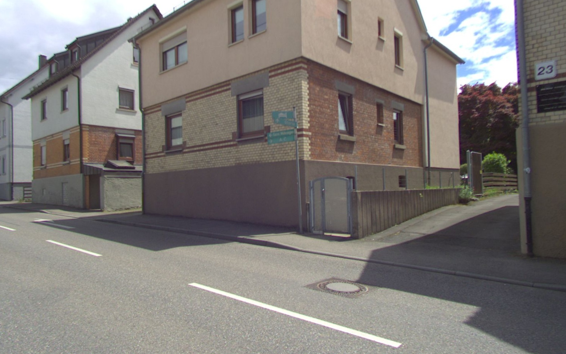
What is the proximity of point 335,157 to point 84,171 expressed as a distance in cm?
1472

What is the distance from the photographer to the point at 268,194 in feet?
36.9

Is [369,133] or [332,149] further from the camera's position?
[369,133]

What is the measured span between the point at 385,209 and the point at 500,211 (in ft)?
13.2

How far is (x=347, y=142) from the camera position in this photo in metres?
12.4

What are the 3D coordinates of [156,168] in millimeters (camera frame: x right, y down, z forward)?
(-5182, -321, 15213)

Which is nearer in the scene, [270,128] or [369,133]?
[270,128]

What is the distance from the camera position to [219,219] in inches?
496

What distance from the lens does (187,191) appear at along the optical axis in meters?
13.8

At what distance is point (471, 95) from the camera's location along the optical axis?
93.7 ft

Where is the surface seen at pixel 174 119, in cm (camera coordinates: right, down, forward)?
(-441, -227, 1503)

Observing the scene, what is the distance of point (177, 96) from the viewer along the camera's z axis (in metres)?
14.4

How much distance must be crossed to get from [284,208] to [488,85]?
2543 centimetres

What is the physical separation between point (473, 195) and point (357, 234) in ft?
27.3

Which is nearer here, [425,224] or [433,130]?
[425,224]

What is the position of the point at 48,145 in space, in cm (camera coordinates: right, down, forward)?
(-1530, -198, 2346)

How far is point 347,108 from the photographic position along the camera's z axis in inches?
507

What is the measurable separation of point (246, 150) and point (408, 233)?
5218mm

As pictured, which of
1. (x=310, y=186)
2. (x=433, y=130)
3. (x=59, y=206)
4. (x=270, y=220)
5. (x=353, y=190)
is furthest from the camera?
(x=59, y=206)

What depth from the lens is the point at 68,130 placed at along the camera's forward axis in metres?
21.3

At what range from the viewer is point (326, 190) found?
10.1 metres

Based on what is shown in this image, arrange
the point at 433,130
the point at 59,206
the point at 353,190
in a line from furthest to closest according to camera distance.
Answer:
the point at 59,206
the point at 433,130
the point at 353,190

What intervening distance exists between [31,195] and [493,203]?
27.4m
